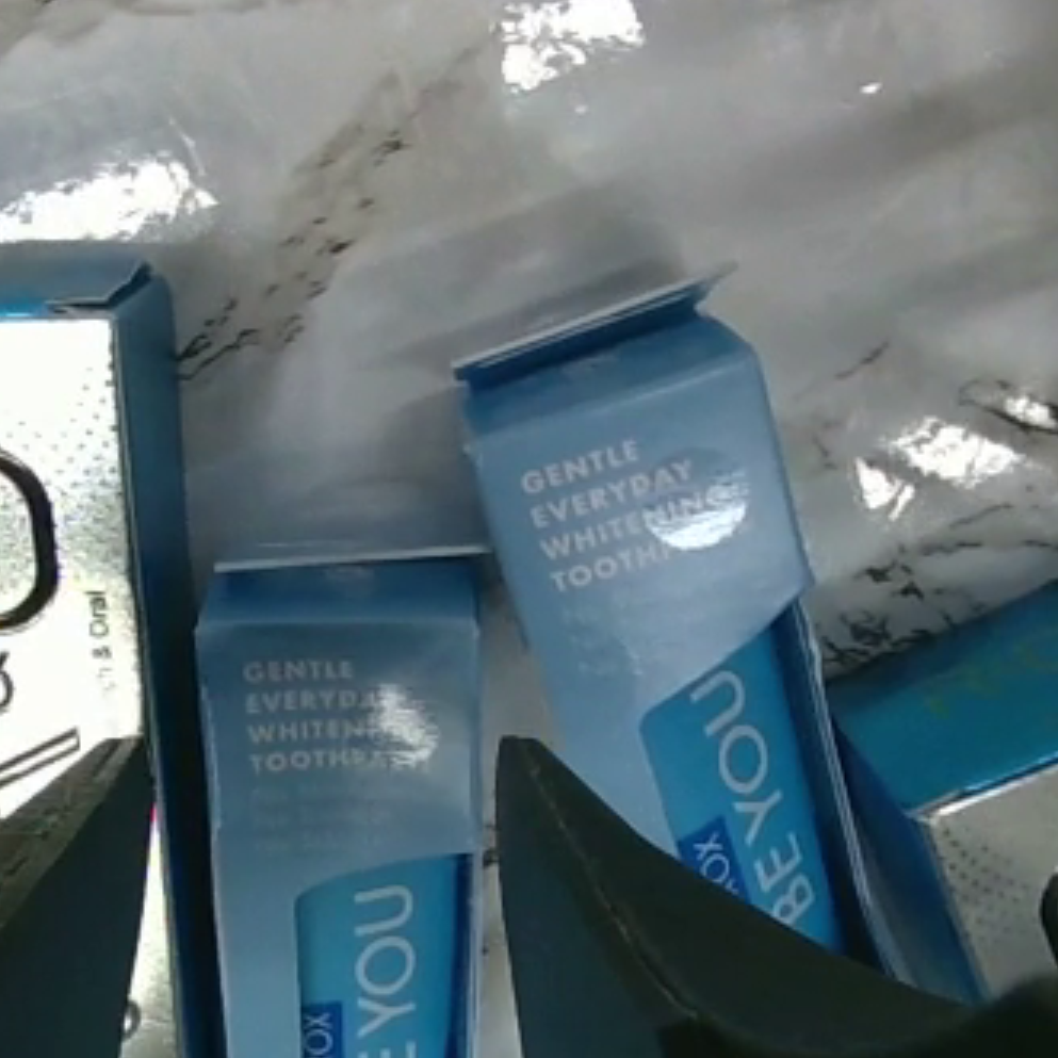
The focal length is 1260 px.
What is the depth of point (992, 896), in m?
0.164
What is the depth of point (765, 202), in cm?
17.1
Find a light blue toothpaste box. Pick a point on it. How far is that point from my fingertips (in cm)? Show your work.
Where the fingertips would meet: pixel (318, 770), depth ≈ 14.9 cm
Light blue toothpaste box: pixel (337, 669), depth ≈ 16.5 cm
Ahead = object depth - fingertip depth = 16.5 - 14.9 = 1.6 cm
Right of the fingertips ≈ 0.2 cm
Down from the fingertips ≈ -1.1 cm
Total distance = √(ahead² + right² + down²) = √(1.6² + 0.2² + (-1.1)²) = 2.0 cm
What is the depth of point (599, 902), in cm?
9.3
